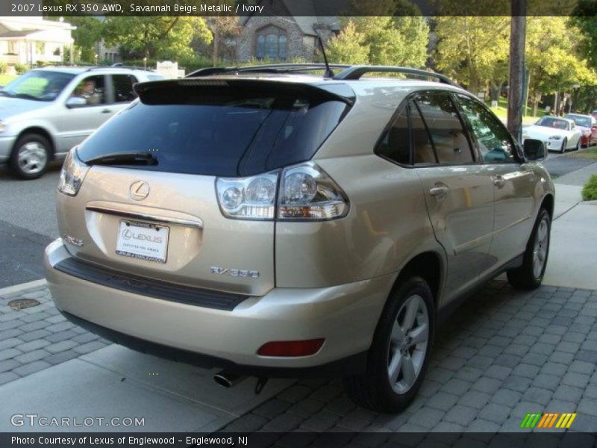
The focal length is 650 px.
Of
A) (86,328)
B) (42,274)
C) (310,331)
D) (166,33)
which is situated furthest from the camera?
(166,33)

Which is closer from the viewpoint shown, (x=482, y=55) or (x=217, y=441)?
(x=217, y=441)

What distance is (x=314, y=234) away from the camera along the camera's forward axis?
285cm

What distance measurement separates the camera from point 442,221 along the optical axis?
12.3ft

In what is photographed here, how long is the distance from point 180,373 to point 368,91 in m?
2.00

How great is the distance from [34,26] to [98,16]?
18.7 metres

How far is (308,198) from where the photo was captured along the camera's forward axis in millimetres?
2887

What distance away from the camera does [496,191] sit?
462 centimetres

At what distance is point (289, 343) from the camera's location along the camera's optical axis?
2867 mm

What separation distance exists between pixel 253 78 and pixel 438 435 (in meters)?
2.09

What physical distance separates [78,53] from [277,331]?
2242 inches

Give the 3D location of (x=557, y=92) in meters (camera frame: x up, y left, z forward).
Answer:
(11.98, -23.65, 59.91)

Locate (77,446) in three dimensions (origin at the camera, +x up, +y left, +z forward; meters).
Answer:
(-1.09, 1.08, 3.20)

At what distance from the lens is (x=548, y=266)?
22.6ft

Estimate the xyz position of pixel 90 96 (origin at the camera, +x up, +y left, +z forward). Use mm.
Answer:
(2249, 3674, 11578)

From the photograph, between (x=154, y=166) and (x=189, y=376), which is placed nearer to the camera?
(x=154, y=166)

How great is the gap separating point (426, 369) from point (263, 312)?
4.58ft

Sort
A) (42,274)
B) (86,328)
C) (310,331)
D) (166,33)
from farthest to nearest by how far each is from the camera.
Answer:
1. (166,33)
2. (42,274)
3. (86,328)
4. (310,331)

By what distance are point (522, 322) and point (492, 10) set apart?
4166 cm

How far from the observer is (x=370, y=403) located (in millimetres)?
3453

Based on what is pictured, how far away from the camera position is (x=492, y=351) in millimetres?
4551

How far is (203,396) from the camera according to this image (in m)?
3.69

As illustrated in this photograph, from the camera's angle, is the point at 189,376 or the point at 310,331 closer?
the point at 310,331
